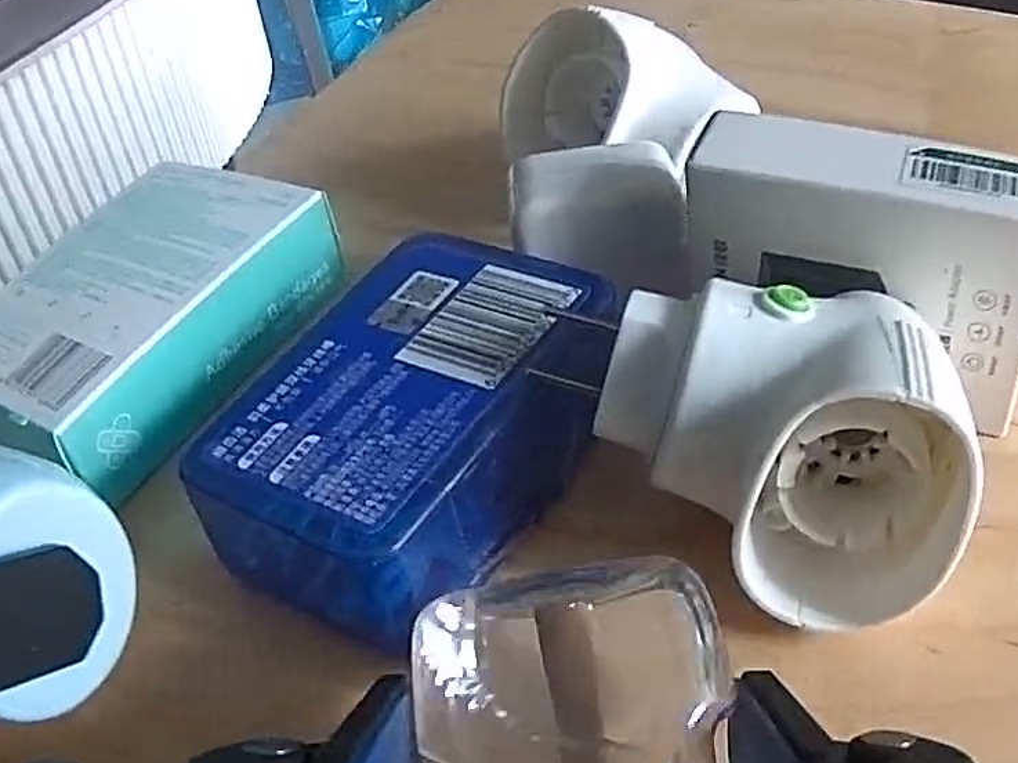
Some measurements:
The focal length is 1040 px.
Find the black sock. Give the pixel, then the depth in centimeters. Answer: not in the image
Find the blue case. Give the pixel, then the depth in centimeters. Answer: (409, 425), 19.1 cm
Range to the white box at (880, 217)? [centimeters] Number only. Answer: 19.1
